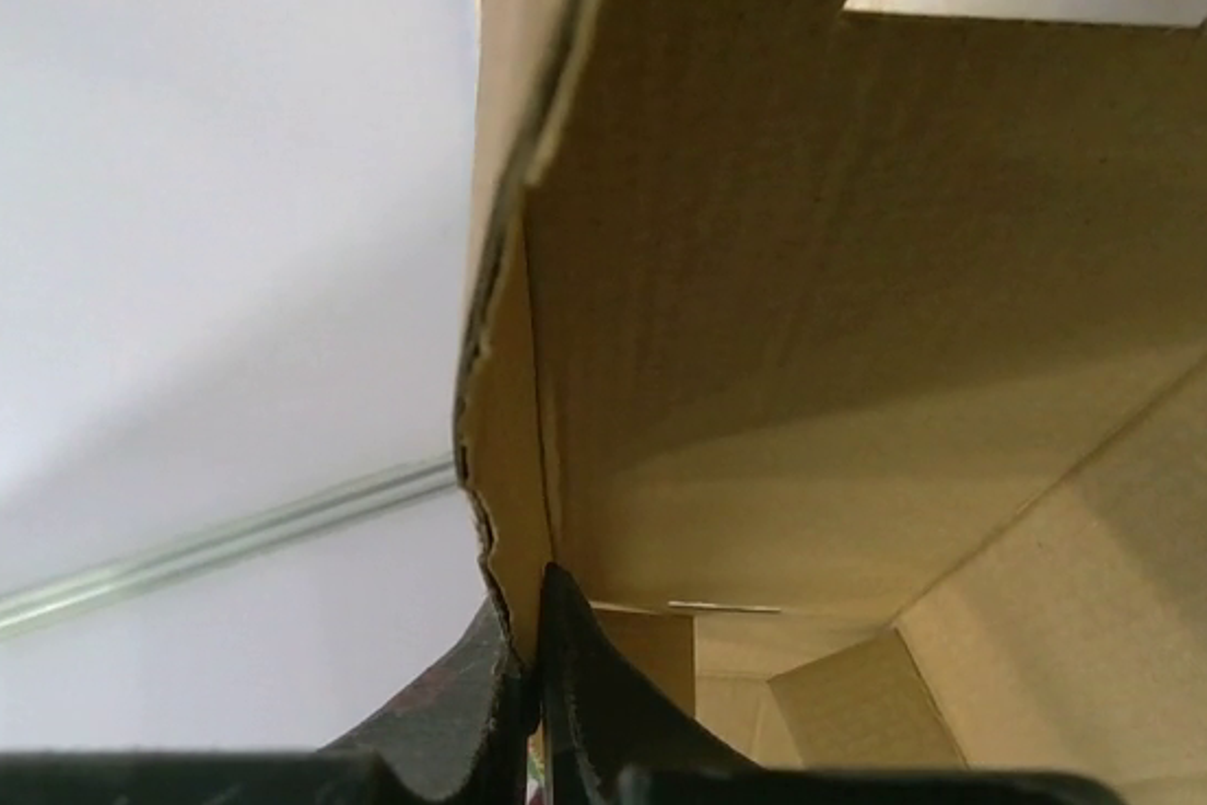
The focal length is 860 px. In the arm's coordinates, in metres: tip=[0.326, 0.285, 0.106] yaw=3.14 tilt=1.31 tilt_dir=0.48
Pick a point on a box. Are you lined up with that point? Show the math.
Box: at (860, 364)
Going straight down, the gripper lands at: (970, 456)
Gap right in the image ≈ -0.016 m
Gap up in the image ≈ 0.028 m
Image right, in the arm's axes = (cos(yaw), sin(yaw)) = (cos(3.14), sin(3.14)) = (-1.000, 0.002)
Image up, in the arm's axes = (-sin(yaw), cos(yaw)) = (-0.002, -1.000)
Move = gap right × image right + gap up × image up = -0.016 × (-1.000, 0.002) + 0.028 × (-0.002, -1.000) = (0.016, -0.028) m
Goal = tip + move = (0.326, 0.285) + (0.016, -0.028) = (0.342, 0.257) m
Distance to move = √(0.016² + (-0.028)²) = 0.032 m
Lined up (within 0.02 m)? 0.032 ≥ 0.02, so no
